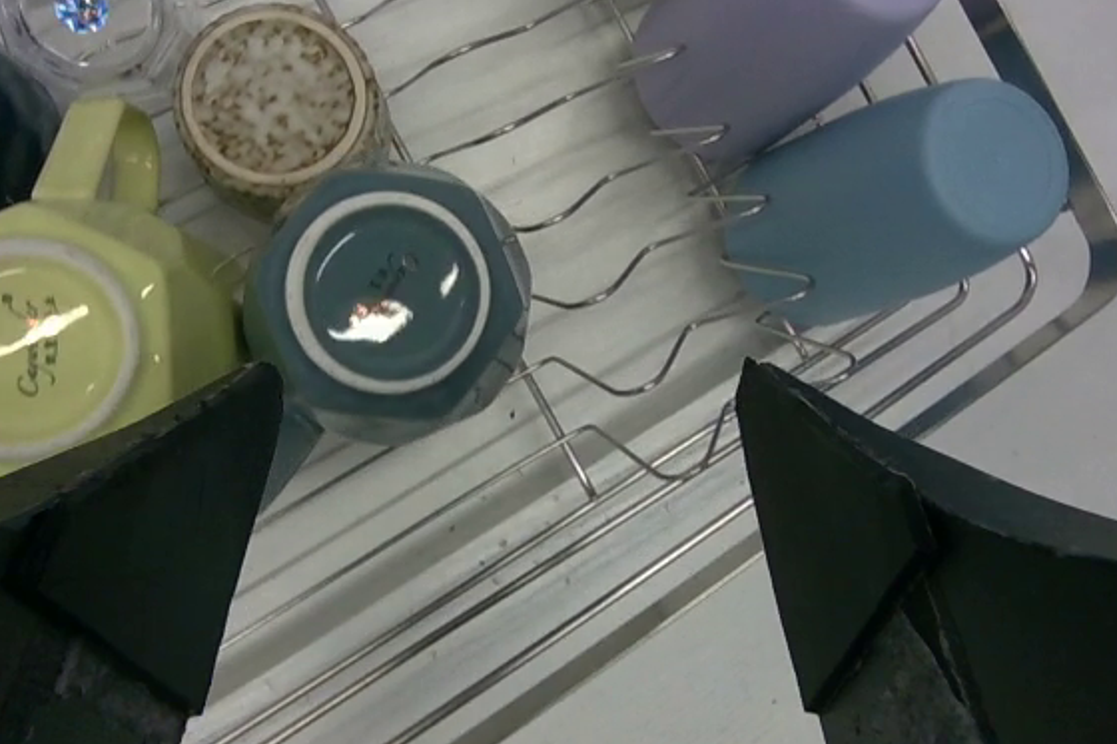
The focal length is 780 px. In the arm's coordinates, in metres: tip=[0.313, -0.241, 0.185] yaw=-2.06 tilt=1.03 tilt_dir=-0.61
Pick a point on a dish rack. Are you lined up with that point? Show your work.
Dish rack: pixel (437, 585)
Going straight down, the gripper lands at: (473, 423)
Error right in the image: about 0.003 m
Error up in the image: about -0.063 m
Image right, in the arm's axes = (cos(yaw), sin(yaw)) = (cos(-2.06), sin(-2.06)) = (-0.470, -0.883)
Image up, in the arm's axes = (-sin(yaw), cos(yaw)) = (0.883, -0.470)
Move = error right * image right + error up * image up = 0.003 * (-0.470, -0.883) + (-0.063) * (0.883, -0.470) = (-0.057, 0.027) m
Goal = tip + move = (0.313, -0.241) + (-0.057, 0.027) = (0.256, -0.214) m
Length of the move = sqrt((-0.057)^2 + 0.027^2) = 0.063 m
Lined up (within 0.02 m)? 0.063 >= 0.02, so no
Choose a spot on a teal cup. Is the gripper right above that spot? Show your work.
Teal cup: pixel (387, 292)
Going straight down, the gripper lands at: (473, 423)
Error right in the image: about -0.022 m
Error up in the image: about 0.030 m
Image right, in the arm's axes = (cos(yaw), sin(yaw)) = (cos(-2.06), sin(-2.06)) = (-0.470, -0.883)
Image up, in the arm's axes = (-sin(yaw), cos(yaw)) = (0.883, -0.470)
Move = error right * image right + error up * image up = -0.022 * (-0.470, -0.883) + 0.030 * (0.883, -0.470) = (0.037, 0.005) m
Goal = tip + move = (0.313, -0.241) + (0.037, 0.005) = (0.350, -0.236) m
Length of the move = sqrt(0.037^2 + 0.005^2) = 0.037 m
Lined up (within 0.02 m)? 0.037 >= 0.02, so no
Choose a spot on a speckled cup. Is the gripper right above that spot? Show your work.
Speckled cup: pixel (278, 96)
Going straight down, the gripper lands at: (473, 423)
Error right in the image: about -0.059 m
Error up in the image: about 0.105 m
Image right, in the arm's axes = (cos(yaw), sin(yaw)) = (cos(-2.06), sin(-2.06)) = (-0.470, -0.883)
Image up, in the arm's axes = (-sin(yaw), cos(yaw)) = (0.883, -0.470)
Move = error right * image right + error up * image up = -0.059 * (-0.470, -0.883) + 0.105 * (0.883, -0.470) = (0.120, 0.003) m
Goal = tip + move = (0.313, -0.241) + (0.120, 0.003) = (0.433, -0.238) m
Length of the move = sqrt(0.120^2 + 0.003^2) = 0.120 m
Lined up (within 0.02 m)? 0.120 >= 0.02, so no
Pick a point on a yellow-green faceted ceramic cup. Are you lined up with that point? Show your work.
Yellow-green faceted ceramic cup: pixel (68, 316)
Going straight down, the gripper lands at: (473, 423)
Error right in the image: about -0.091 m
Error up in the image: about 0.023 m
Image right, in the arm's axes = (cos(yaw), sin(yaw)) = (cos(-2.06), sin(-2.06)) = (-0.470, -0.883)
Image up, in the arm's axes = (-sin(yaw), cos(yaw)) = (0.883, -0.470)
Move = error right * image right + error up * image up = -0.091 * (-0.470, -0.883) + 0.023 * (0.883, -0.470) = (0.063, 0.070) m
Goal = tip + move = (0.313, -0.241) + (0.063, 0.070) = (0.376, -0.171) m
Length of the move = sqrt(0.063^2 + 0.070^2) = 0.094 m
Lined up (within 0.02 m)? 0.094 >= 0.02, so no
